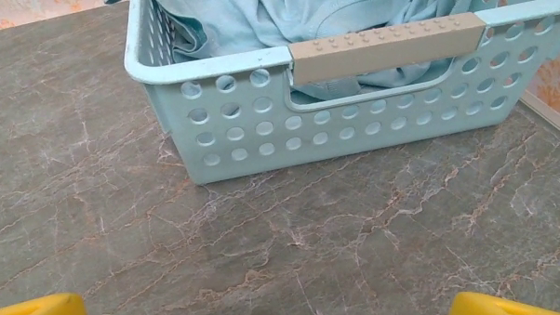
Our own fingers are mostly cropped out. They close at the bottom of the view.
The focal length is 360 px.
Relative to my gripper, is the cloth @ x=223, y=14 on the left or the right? Left
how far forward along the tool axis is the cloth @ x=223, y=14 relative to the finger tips 20.7 centimeters
